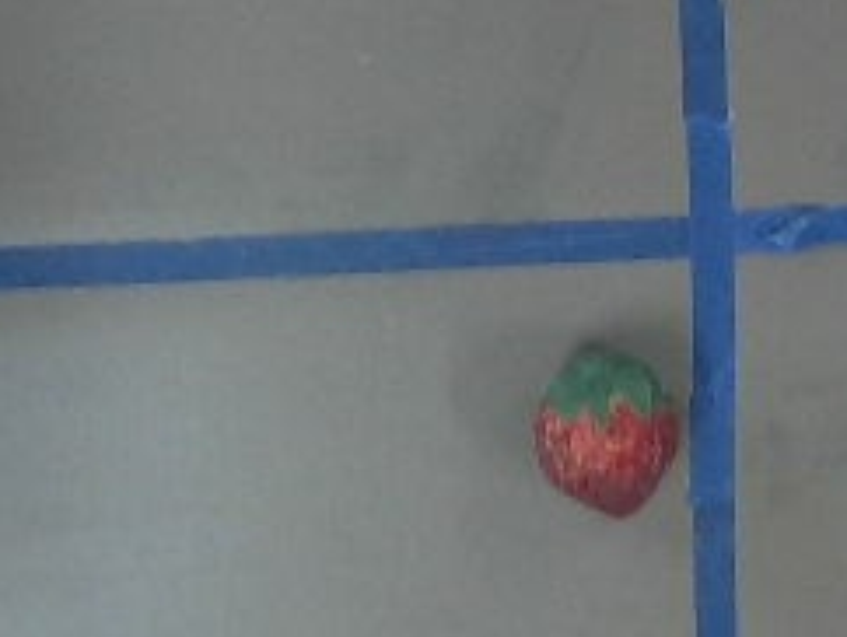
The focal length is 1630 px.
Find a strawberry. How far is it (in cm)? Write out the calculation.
Location: (607, 428)
Edges: (575, 494), (640, 363)
Apparent span = √((640 − 575)² + (494 − 363)²) = 146 px
Actual span ≈ 3.2 cm
Depth = focal length × actual span / apparent span = 1630 × 3.2 / 146 = 35.7 cm
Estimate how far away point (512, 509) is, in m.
0.376
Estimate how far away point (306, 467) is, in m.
0.372
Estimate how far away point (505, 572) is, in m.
0.379
